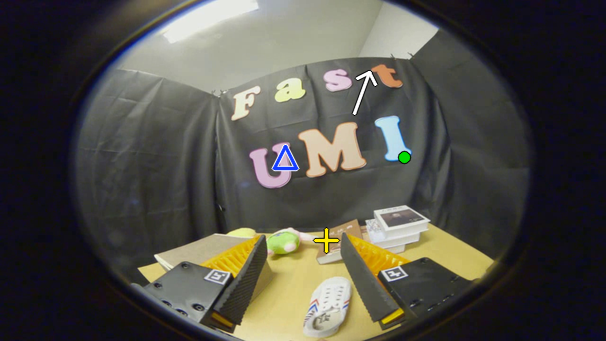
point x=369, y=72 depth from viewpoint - 869 mm
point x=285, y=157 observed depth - 1028 mm
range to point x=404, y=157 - 818 mm
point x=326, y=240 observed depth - 584 mm
